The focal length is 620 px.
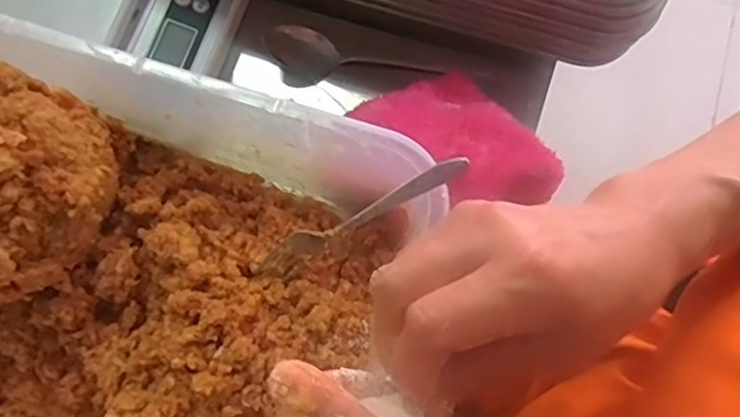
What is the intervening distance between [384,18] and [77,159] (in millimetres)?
254

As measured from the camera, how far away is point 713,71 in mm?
1457

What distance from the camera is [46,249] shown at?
0.389 meters

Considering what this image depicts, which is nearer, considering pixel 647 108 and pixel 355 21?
pixel 355 21

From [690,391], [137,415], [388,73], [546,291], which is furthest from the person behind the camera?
[388,73]

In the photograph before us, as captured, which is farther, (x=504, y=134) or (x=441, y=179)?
(x=504, y=134)

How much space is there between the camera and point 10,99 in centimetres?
38.3

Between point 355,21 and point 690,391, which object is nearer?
point 690,391

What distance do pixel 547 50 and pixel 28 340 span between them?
1.369 ft

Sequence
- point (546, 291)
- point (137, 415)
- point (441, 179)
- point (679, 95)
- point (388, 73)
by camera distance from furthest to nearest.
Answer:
1. point (679, 95)
2. point (388, 73)
3. point (137, 415)
4. point (441, 179)
5. point (546, 291)

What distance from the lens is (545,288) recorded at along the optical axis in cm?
20.5

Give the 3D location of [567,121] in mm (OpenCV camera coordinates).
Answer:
(514, -227, 1606)

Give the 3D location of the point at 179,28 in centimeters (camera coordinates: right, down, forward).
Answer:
(-14.4, -13.6, 46.6)

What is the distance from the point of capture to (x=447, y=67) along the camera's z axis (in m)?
0.523

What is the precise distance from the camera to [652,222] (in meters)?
0.242

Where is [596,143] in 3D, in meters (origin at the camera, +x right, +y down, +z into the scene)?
(0.597, -0.171, 1.624)

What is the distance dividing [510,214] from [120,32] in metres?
0.370

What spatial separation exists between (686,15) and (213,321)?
4.461 ft

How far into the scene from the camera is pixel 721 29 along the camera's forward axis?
137.1 centimetres

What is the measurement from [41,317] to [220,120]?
0.564ft

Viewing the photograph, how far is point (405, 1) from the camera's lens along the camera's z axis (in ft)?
1.519

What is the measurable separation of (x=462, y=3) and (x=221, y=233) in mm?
237

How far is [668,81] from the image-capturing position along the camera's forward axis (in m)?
1.491
